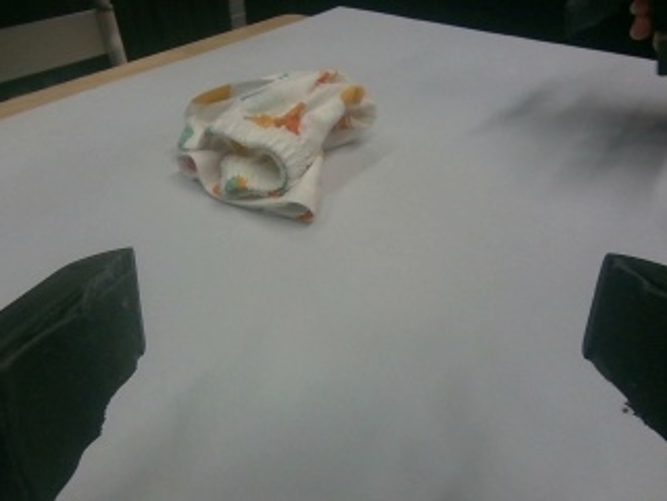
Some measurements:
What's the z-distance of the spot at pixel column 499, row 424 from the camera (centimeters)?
about 17.4 centimeters
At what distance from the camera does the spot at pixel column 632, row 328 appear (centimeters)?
about 8.0 centimeters
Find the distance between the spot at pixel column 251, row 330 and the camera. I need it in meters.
about 0.204 meters
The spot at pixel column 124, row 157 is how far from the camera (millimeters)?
about 323 millimeters
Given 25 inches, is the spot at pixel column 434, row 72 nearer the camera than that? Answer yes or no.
yes
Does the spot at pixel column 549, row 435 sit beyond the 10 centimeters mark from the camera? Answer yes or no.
yes
